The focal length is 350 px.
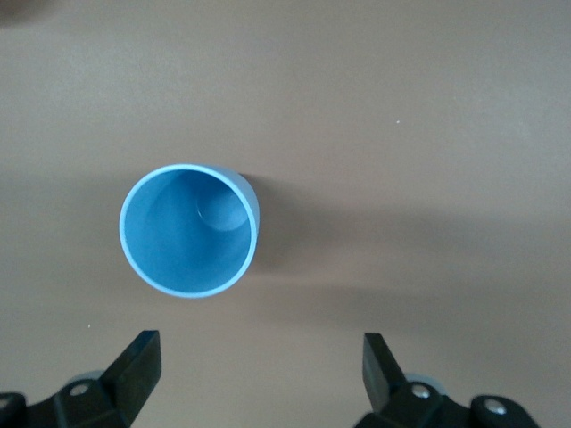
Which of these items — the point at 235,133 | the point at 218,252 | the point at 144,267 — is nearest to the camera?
the point at 144,267

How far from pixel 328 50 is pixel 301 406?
0.33 m

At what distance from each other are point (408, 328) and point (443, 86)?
0.709ft

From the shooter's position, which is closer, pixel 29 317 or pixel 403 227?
pixel 403 227

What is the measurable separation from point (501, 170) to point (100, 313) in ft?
1.26

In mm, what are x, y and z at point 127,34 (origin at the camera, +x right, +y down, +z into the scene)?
(-128, -145, 273)

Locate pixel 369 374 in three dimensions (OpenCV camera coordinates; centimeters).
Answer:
(3.2, 6.2, 13.5)

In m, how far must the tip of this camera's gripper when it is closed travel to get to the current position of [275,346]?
0.18

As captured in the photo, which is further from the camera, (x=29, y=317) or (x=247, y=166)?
(x=29, y=317)

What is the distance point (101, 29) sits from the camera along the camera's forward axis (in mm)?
273

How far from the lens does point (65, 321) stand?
12.85 inches

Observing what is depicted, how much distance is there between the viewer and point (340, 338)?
12.82 inches

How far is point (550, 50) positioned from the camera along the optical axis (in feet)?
0.89

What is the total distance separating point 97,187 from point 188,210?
0.09 metres

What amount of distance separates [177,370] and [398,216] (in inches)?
10.08

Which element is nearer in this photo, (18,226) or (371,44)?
(371,44)

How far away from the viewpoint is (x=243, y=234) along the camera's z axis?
0.29 metres

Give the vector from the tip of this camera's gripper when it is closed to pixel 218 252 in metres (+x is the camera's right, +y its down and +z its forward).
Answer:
(-0.043, -0.031, 0.104)

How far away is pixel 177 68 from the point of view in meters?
0.28

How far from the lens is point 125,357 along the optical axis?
0.409 ft

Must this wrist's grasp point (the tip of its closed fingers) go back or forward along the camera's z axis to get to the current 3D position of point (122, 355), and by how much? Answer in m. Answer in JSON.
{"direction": "back", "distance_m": 0.038}

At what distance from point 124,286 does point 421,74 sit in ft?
1.04

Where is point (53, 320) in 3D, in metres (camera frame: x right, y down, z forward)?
(-0.223, 0.101, 0.326)

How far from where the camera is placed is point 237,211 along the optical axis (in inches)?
11.72

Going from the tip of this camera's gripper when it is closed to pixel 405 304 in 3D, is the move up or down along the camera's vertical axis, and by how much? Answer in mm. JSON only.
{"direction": "down", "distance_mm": 22}

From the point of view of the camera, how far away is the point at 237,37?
272 millimetres

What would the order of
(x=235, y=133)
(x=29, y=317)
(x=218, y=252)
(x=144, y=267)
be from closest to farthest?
(x=144, y=267) → (x=218, y=252) → (x=235, y=133) → (x=29, y=317)
